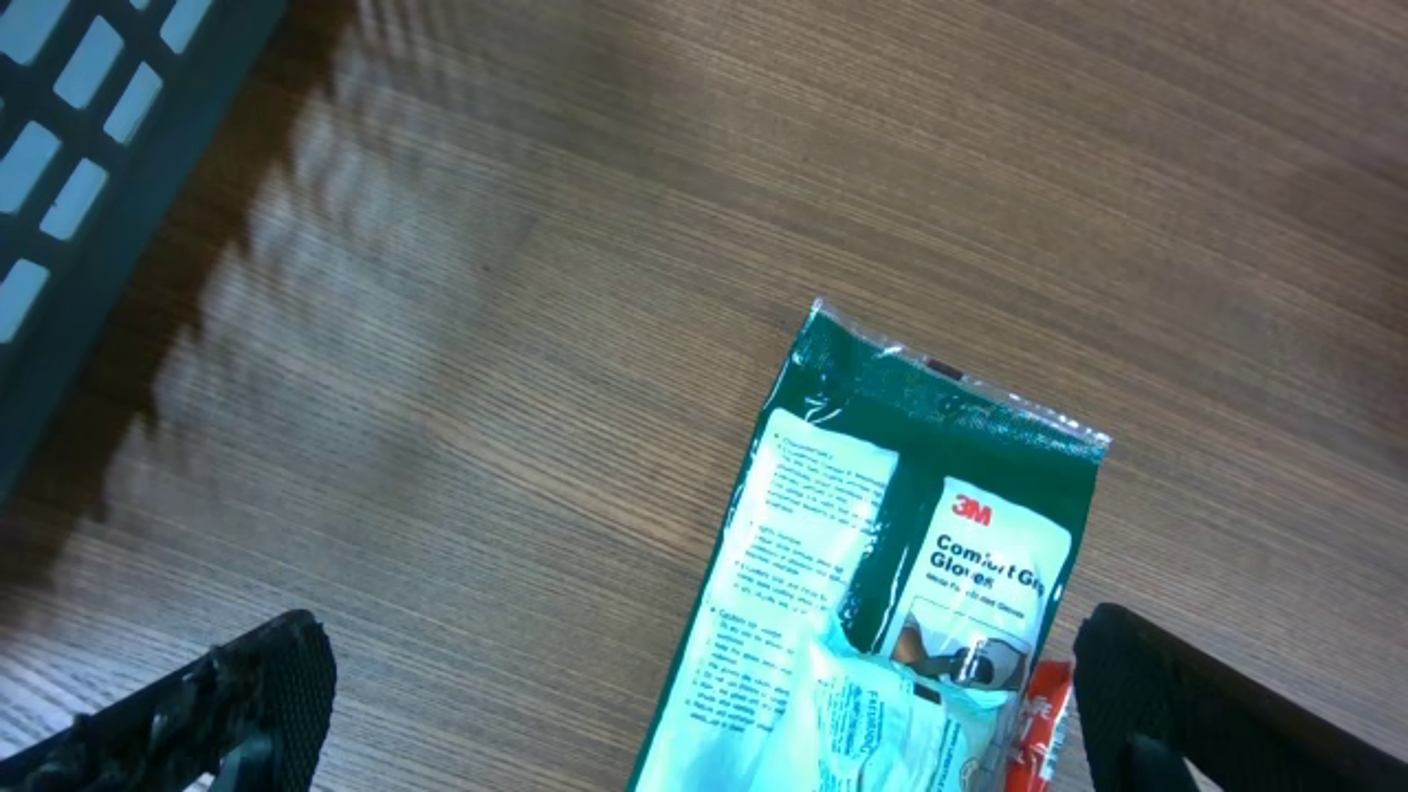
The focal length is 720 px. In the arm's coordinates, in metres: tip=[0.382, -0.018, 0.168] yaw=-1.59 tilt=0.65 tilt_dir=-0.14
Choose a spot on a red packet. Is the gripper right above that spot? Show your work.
Red packet: pixel (1039, 727)
Going straight down, the gripper lands at: (661, 576)
Gap right in the picture ≈ 0.133 m
Gap up in the picture ≈ -0.051 m
Picture right, in the arm's axes = (cos(yaw), sin(yaw)) = (cos(-1.59), sin(-1.59)) = (-0.019, -1.000)
Picture up, in the arm's axes = (-sin(yaw), cos(yaw)) = (1.000, -0.019)
Move = gap right · picture right + gap up · picture up = 0.133 · (-0.019, -1.000) + (-0.051) · (1.000, -0.019) = (-0.054, -0.132) m
Target = tip + move = (0.382, -0.018) + (-0.054, -0.132) = (0.328, -0.150) m
Distance to move = √((-0.054)² + (-0.132)²) = 0.143 m
Lined up (within 0.02 m)? 0.143 ≥ 0.02, so no
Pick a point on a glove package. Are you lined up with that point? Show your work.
Glove package: pixel (815, 507)
Going straight down, the gripper lands at: (661, 576)
Gap right in the picture ≈ 0.057 m
Gap up in the picture ≈ 0.025 m
Picture right, in the arm's axes = (cos(yaw), sin(yaw)) = (cos(-1.59), sin(-1.59)) = (-0.019, -1.000)
Picture up, in the arm's axes = (-sin(yaw), cos(yaw)) = (1.000, -0.019)
Move = gap right · picture right + gap up · picture up = 0.057 · (-0.019, -1.000) + 0.025 · (1.000, -0.019) = (0.024, -0.057) m
Target = tip + move = (0.382, -0.018) + (0.024, -0.057) = (0.406, -0.075) m
Distance to move = √(0.024² + (-0.057)²) = 0.062 m
Lined up (within 0.02 m)? 0.062 ≥ 0.02, so no
